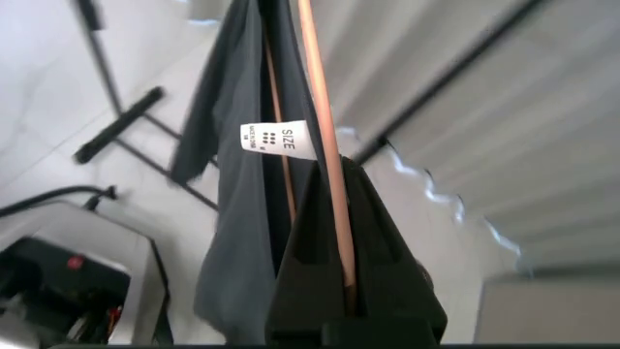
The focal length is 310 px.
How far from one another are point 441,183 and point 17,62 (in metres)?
1.813

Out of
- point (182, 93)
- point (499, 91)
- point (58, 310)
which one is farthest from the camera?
point (182, 93)

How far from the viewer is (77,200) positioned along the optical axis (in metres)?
1.028

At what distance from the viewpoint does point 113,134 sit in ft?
3.695

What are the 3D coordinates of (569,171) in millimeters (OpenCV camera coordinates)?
(957, -9, 1137)

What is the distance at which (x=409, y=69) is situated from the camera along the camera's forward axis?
1.092 m

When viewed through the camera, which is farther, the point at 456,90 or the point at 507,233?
the point at 507,233

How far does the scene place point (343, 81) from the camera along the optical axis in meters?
1.299

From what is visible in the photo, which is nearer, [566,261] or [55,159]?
[55,159]

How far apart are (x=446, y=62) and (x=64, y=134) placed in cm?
132.2

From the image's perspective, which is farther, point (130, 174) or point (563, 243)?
point (563, 243)

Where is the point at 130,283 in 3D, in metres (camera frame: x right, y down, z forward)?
(-0.445, 0.274, 0.777)

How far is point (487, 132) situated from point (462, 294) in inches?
29.59

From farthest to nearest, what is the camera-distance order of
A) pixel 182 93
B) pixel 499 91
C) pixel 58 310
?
pixel 182 93 > pixel 499 91 > pixel 58 310

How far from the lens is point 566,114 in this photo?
0.997 meters

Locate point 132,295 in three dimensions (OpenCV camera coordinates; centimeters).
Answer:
(-43.6, 30.1, 77.1)

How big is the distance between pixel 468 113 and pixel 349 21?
54.4 centimetres

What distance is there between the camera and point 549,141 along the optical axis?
42.87 inches

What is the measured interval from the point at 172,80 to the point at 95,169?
1.538ft

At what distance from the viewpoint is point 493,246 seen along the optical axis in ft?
5.188

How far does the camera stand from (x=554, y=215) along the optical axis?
1317 mm

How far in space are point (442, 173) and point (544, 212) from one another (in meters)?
0.447

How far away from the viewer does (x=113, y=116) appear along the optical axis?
1.168 metres
